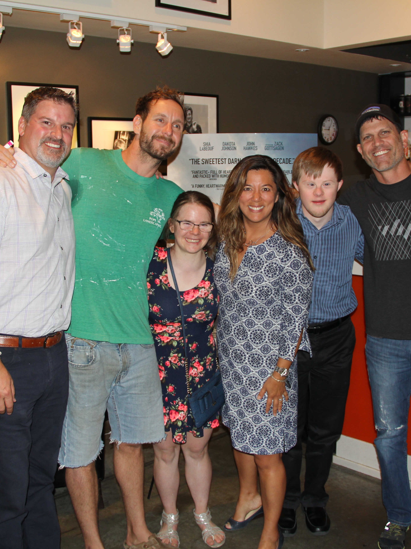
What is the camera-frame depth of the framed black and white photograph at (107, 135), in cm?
421.1
